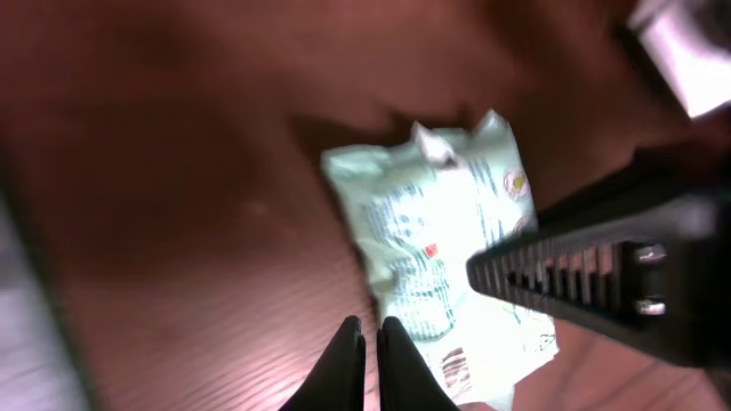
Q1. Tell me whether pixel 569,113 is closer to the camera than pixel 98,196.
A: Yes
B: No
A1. B

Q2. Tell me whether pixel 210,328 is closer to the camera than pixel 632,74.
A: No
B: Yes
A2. B

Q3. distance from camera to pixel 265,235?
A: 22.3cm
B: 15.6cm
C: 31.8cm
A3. B

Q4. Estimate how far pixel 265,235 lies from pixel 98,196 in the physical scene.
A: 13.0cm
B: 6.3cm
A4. B

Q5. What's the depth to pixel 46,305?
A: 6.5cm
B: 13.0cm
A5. B

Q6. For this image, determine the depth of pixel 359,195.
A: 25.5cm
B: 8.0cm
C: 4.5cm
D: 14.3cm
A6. D

